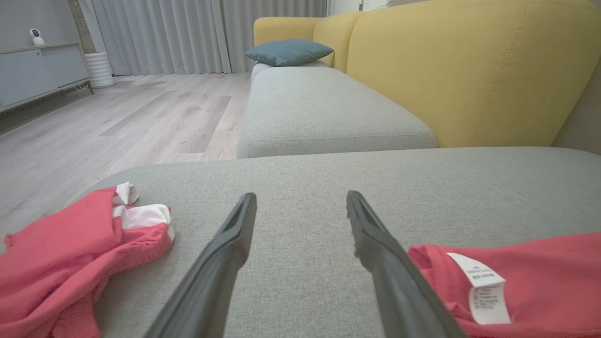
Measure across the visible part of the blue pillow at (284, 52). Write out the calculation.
Real size ≈ 65.2 cm
Edges: (244, 54), (333, 50)
Size in the image = √((333 − 244)² + (54 − 50)²) = 89 px
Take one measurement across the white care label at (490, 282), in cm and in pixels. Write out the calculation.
Real size ≈ 2.6 cm
Edges: (469, 291), (502, 278)
Size in the image = √((502 − 469)² + (291 − 278)²) = 35 px
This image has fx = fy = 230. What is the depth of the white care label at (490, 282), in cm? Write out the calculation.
Distance from the camera = focal length × real size / size in the image = 230 × 2.6 / 35 = 17.1 cm
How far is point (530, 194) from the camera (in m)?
0.31
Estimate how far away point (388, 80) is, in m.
0.96
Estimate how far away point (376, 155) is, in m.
0.43
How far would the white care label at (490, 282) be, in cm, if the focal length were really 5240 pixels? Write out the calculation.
Distance from the camera = focal length × real size / size in the image = 5240 × 2.6 / 35 = 389.3 cm
